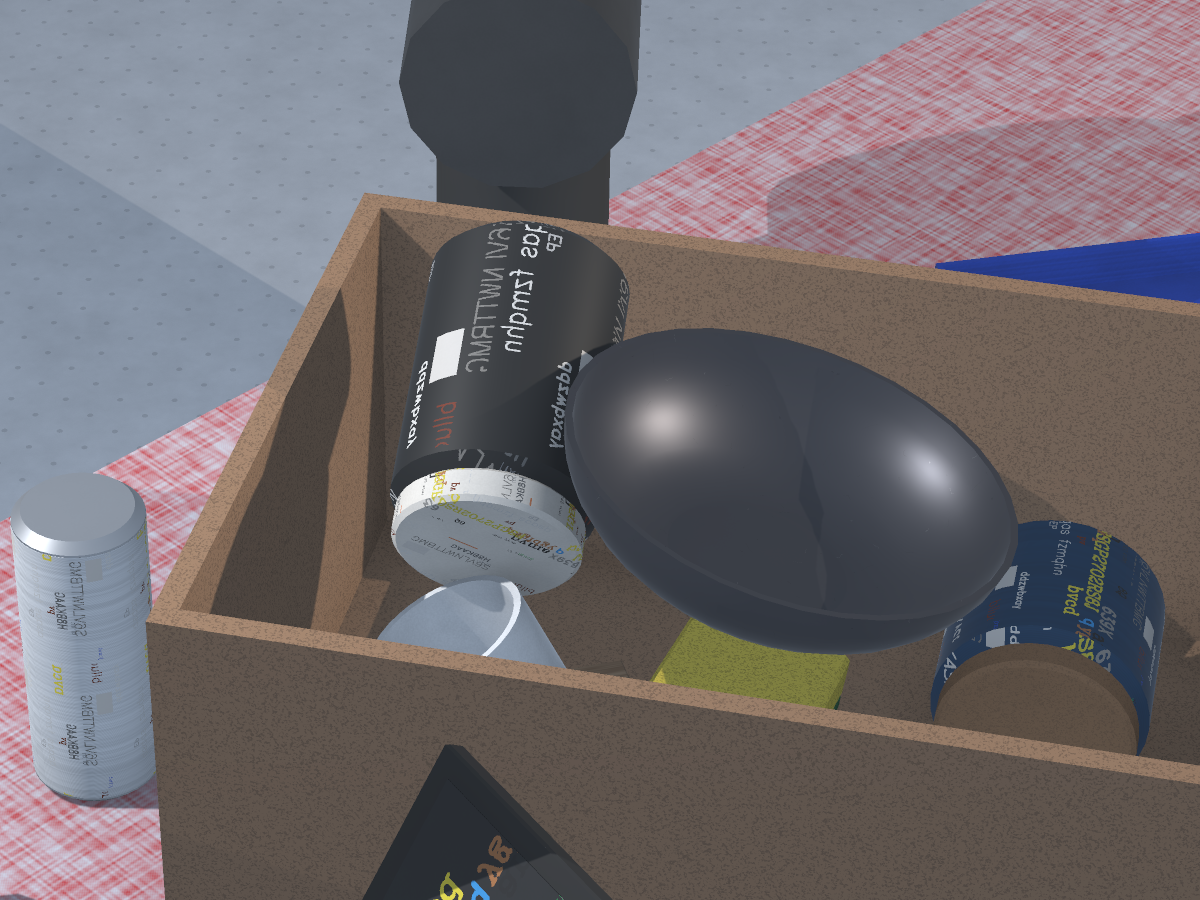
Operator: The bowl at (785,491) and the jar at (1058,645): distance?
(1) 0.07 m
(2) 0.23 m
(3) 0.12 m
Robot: (3)
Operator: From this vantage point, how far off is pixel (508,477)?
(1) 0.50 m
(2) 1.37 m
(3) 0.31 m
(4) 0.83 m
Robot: (2)
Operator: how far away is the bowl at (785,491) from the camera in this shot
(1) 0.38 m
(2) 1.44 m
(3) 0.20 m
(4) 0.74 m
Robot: (2)
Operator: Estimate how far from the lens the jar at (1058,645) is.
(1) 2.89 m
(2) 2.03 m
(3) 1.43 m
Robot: (3)
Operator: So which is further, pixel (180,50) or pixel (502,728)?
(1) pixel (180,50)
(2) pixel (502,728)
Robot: (1)
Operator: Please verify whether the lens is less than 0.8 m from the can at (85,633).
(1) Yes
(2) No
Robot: (2)
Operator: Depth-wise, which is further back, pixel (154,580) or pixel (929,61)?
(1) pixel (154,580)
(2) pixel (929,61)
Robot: (2)
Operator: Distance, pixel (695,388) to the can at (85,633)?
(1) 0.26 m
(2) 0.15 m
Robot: (1)
